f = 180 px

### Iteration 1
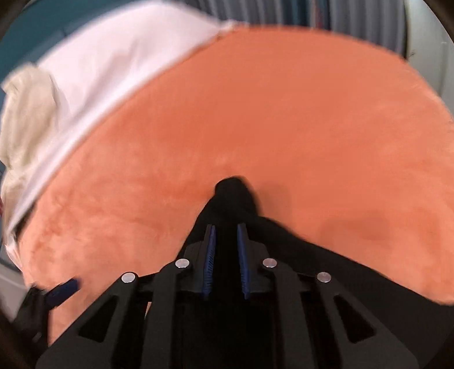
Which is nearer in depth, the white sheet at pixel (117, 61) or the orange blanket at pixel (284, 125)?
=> The orange blanket.
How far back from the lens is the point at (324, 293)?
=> About 5.4 centimetres.
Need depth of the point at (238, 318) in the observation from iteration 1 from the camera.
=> About 10.2 centimetres.

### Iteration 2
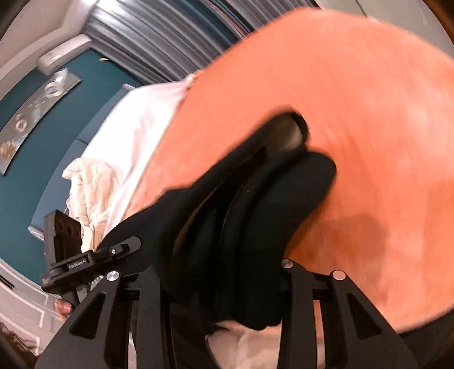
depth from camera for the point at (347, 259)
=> About 12.3 centimetres.
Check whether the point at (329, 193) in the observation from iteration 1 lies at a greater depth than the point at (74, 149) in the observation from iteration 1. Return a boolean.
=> False
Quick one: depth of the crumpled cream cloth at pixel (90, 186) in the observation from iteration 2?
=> About 65.0 centimetres.
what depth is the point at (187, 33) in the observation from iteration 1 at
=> About 60.4 centimetres.
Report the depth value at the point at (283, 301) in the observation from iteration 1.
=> About 5.5 centimetres.
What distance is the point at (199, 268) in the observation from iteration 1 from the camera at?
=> About 7.8 centimetres.
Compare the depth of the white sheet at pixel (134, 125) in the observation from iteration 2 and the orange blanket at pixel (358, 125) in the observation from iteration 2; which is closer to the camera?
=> The orange blanket.
